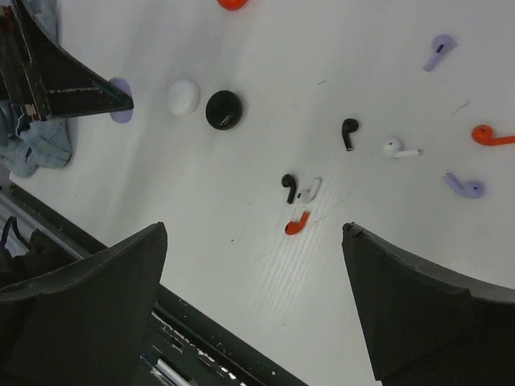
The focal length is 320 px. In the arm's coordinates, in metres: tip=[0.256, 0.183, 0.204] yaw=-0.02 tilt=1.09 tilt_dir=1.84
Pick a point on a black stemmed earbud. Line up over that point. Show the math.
Black stemmed earbud: pixel (288, 181)
Where the gripper would land: (344, 231)
Gap right in the picture ≈ -0.057 m
Gap up in the picture ≈ 0.055 m
Picture right, in the arm's axes = (cos(yaw), sin(yaw)) = (cos(-0.02), sin(-0.02)) = (1.000, -0.020)
Picture up, in the arm's axes = (-sin(yaw), cos(yaw)) = (0.020, 1.000)
Move = gap right * picture right + gap up * picture up = -0.057 * (1.000, -0.020) + 0.055 * (0.020, 1.000) = (-0.056, 0.056) m
Target = tip + move = (0.256, 0.183) + (-0.056, 0.056) = (0.200, 0.239) m
Length of the move = sqrt((-0.056)^2 + 0.056^2) = 0.079 m
Lined up to begin with (within 0.02 m)? 0.079 >= 0.02, so no
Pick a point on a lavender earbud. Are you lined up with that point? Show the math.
Lavender earbud: pixel (472, 189)
Where the gripper would land: (344, 231)
Gap right in the picture ≈ 0.110 m
Gap up in the picture ≈ 0.035 m
Picture right, in the arm's axes = (cos(yaw), sin(yaw)) = (cos(-0.02), sin(-0.02)) = (1.000, -0.020)
Picture up, in the arm's axes = (-sin(yaw), cos(yaw)) = (0.020, 1.000)
Move = gap right * picture right + gap up * picture up = 0.110 * (1.000, -0.020) + 0.035 * (0.020, 1.000) = (0.111, 0.033) m
Target = tip + move = (0.256, 0.183) + (0.111, 0.033) = (0.367, 0.216) m
Length of the move = sqrt(0.111^2 + 0.033^2) = 0.116 m
Lined up (within 0.02 m)? 0.116 >= 0.02, so no
